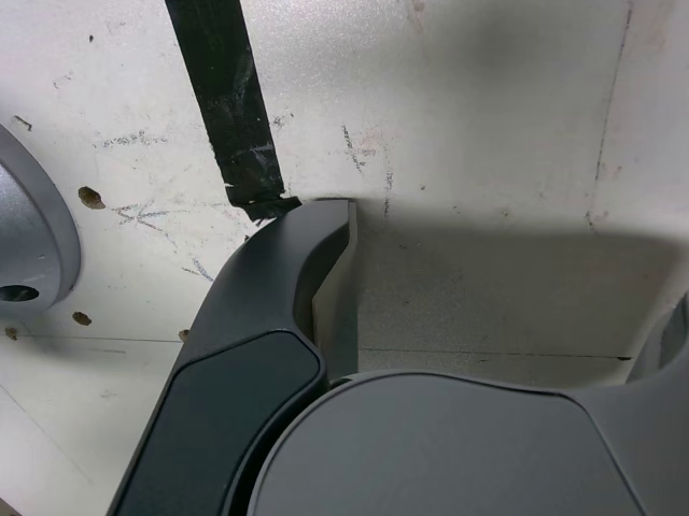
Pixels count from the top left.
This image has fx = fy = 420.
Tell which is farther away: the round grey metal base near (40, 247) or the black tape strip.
the round grey metal base
